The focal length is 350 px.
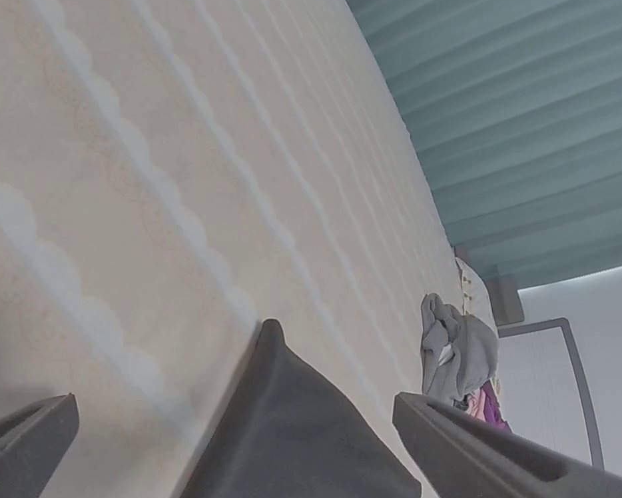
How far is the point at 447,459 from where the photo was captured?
0.07 m

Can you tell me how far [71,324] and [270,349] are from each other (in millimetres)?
115

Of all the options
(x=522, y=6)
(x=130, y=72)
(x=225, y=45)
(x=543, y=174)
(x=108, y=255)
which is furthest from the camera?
(x=543, y=174)

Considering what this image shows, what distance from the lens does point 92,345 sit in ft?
0.39

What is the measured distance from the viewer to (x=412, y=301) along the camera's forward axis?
0.60m

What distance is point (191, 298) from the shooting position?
0.561 feet

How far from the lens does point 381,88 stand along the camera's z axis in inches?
38.86

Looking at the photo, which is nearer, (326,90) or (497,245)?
(326,90)

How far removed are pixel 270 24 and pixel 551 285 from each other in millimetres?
2011

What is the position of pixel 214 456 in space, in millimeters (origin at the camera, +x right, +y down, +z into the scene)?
(-42, 100, 146)

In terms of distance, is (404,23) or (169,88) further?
(404,23)

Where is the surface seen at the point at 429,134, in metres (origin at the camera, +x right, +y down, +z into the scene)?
(0.560, -0.520, 1.555)

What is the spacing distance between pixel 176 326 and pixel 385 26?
5.211 ft

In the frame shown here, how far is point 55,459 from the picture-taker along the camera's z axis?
2.66 inches

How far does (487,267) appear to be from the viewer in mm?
1864

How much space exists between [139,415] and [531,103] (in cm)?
174.8

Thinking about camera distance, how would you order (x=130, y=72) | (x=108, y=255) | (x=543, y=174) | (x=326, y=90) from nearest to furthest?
1. (x=108, y=255)
2. (x=130, y=72)
3. (x=326, y=90)
4. (x=543, y=174)

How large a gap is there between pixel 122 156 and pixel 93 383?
0.11 metres

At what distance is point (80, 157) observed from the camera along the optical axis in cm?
12.8

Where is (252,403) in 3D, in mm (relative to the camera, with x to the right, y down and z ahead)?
(-29, 82, 174)

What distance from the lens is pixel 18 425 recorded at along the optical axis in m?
0.06

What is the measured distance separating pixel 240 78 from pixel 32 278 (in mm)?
231

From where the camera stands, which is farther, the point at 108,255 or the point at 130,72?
the point at 130,72
